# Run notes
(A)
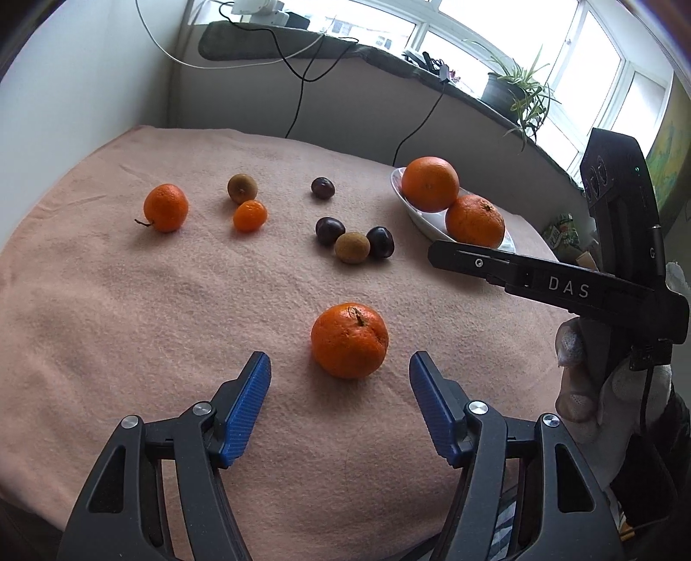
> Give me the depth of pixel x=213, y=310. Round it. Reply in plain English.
Around 0.14 metres.
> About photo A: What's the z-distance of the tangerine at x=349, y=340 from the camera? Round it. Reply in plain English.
Around 0.12 metres.
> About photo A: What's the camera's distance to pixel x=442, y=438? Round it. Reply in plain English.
0.07 metres, roughly.
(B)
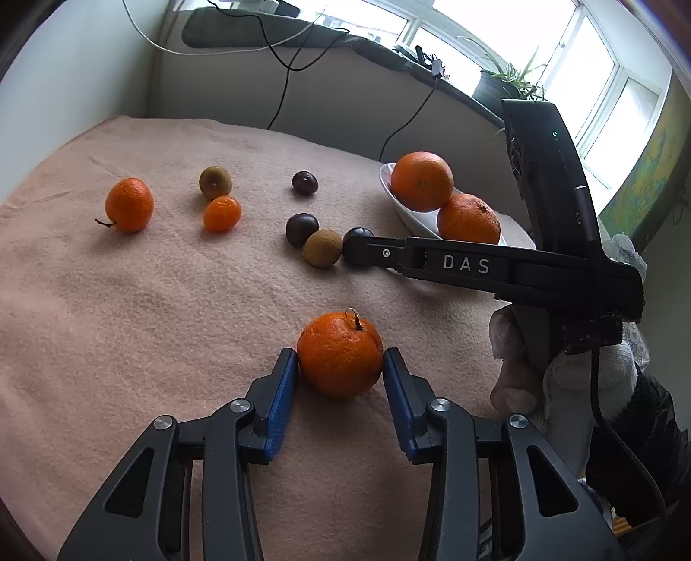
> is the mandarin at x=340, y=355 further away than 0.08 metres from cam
yes
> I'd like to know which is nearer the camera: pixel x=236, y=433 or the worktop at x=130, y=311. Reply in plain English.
Closer: pixel x=236, y=433
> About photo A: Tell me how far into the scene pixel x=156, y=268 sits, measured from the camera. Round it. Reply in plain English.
Somewhere near 0.15 metres.
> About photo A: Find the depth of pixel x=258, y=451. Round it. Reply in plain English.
Its depth is about 0.10 metres.
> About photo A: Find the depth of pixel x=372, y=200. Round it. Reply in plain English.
Close to 0.29 metres.
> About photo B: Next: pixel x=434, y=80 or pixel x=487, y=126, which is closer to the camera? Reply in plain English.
I'd say pixel x=434, y=80.
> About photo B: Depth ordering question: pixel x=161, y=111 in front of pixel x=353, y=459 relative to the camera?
no
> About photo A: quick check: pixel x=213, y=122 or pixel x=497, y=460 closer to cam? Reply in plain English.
The closer one is pixel x=497, y=460.
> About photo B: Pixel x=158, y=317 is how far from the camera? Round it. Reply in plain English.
Estimated at 0.11 metres.
